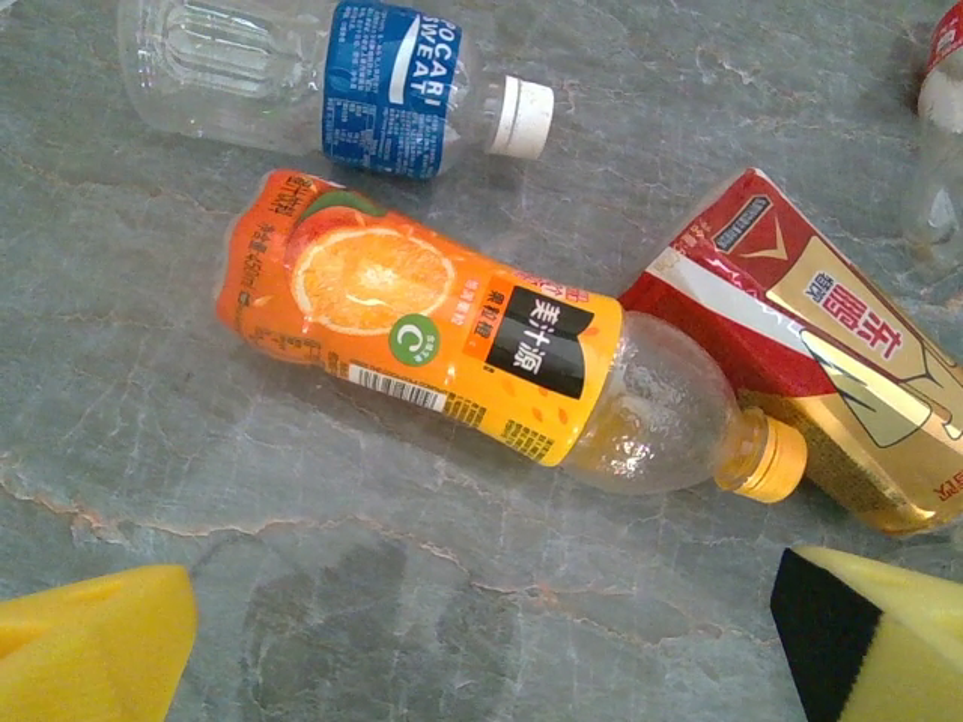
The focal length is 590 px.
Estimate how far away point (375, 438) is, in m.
0.225
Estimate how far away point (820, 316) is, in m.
0.202
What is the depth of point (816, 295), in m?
0.205
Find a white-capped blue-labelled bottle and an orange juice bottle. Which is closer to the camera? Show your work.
White-capped blue-labelled bottle: pixel (379, 86), depth ~ 21.5 cm
Orange juice bottle: pixel (342, 286), depth ~ 18.0 cm
Compare the depths: 18.0 < 21.5
Answer: orange juice bottle
